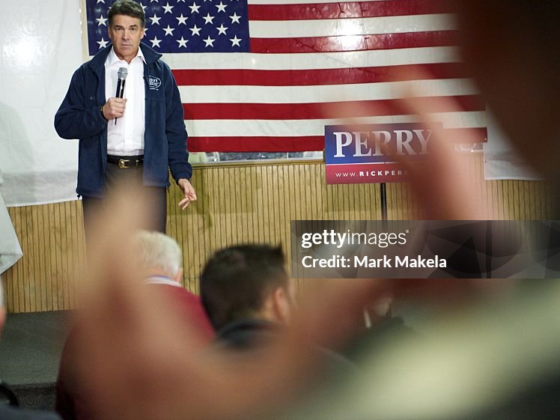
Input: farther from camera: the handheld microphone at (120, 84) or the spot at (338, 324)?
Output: the handheld microphone at (120, 84)
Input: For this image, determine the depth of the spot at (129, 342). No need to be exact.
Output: 239 centimeters
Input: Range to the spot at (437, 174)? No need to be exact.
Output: 238 centimeters
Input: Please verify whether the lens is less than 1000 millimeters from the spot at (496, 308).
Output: no
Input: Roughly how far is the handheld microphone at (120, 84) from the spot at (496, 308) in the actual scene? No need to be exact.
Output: 283 centimeters
